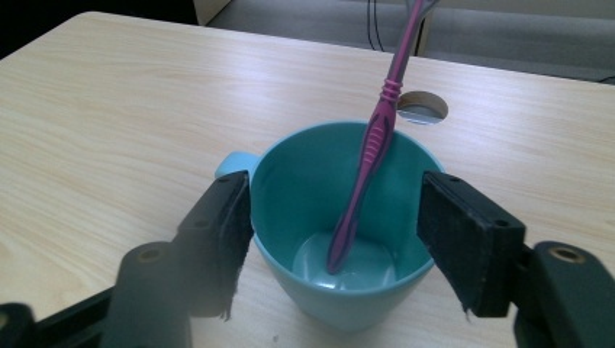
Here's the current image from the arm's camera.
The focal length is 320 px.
ok so the worktop located at <109, 109> and the spot at pixel <325, 193>, which one is further away from the camera in this shot
Answer: The worktop located at <109, 109>
From this vantage point, how far off is the purple toothbrush located at <370, 145>? Roughly is fine.
Answer: About 6in
From the viewpoint of this shot, is the teal mug located at <341, 218> under 20in away? Answer yes or no.
Answer: Yes
Depth estimate for the spot at pixel <77, 203>, please. Roughly is fine.
Answer: About 11in
Which has the lower depth value, the spot at pixel <222, 152> or the spot at pixel <253, 93>?
Answer: The spot at pixel <222, 152>
What depth would a depth sensor at the camera report for the spot at pixel <116, 119>? Roughly is fine.
Answer: About 13in
Is the spot at pixel <183, 112> more distant from the camera than 7in? Answer yes or no.
Answer: Yes
I want to know how far the spot at pixel <583, 116> is from the camera. Roughly is fine.
Answer: About 11in
